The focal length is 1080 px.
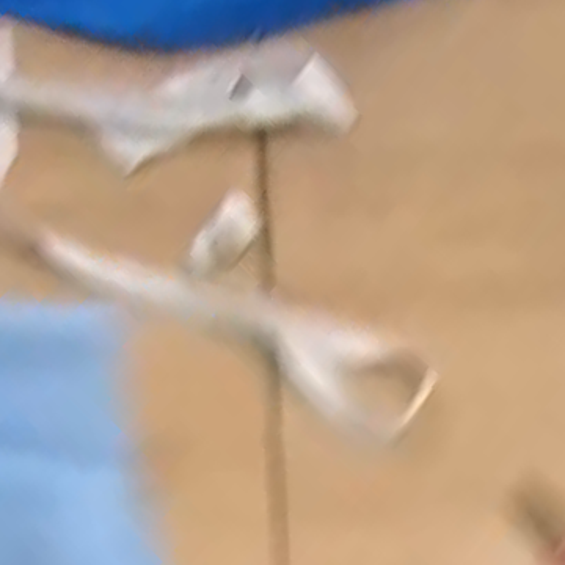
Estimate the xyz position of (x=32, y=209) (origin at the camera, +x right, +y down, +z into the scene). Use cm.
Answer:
(-15.3, -4.5, 67.0)

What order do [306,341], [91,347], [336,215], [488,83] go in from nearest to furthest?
[91,347] < [306,341] < [336,215] < [488,83]

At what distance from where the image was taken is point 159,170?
0.684m

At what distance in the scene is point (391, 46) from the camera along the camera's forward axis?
2.471ft

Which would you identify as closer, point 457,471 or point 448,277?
point 457,471

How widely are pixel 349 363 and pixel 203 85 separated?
0.236m

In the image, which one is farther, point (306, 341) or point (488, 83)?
point (488, 83)

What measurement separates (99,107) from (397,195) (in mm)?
202

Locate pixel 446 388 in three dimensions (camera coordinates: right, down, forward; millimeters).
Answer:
(85, 54, 563)

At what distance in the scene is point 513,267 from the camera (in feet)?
2.066

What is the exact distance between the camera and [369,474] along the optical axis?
1.740 ft

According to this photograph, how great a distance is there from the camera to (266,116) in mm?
694

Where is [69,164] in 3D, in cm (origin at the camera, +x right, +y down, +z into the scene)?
(-13.3, -7.4, 68.1)

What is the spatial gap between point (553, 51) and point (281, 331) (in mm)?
327

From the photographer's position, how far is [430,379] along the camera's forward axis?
1.845 ft

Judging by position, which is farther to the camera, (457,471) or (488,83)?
(488,83)

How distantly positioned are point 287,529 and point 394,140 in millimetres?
284

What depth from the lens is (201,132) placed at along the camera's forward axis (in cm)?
69.3

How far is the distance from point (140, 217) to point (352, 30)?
213 mm

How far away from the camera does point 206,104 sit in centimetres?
70.1

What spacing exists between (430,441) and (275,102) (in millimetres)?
260

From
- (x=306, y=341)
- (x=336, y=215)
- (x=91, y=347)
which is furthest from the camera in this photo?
(x=336, y=215)

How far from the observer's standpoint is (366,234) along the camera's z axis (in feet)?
2.096
